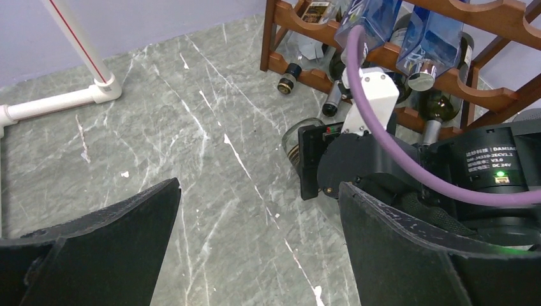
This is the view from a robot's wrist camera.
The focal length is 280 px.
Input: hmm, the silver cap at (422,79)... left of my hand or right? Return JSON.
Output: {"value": "right"}
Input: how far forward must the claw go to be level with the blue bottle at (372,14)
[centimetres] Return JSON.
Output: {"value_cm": 33.8}
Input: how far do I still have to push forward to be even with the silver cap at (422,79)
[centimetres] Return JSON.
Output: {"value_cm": 24.1}
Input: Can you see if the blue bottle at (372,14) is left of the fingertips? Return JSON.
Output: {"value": false}
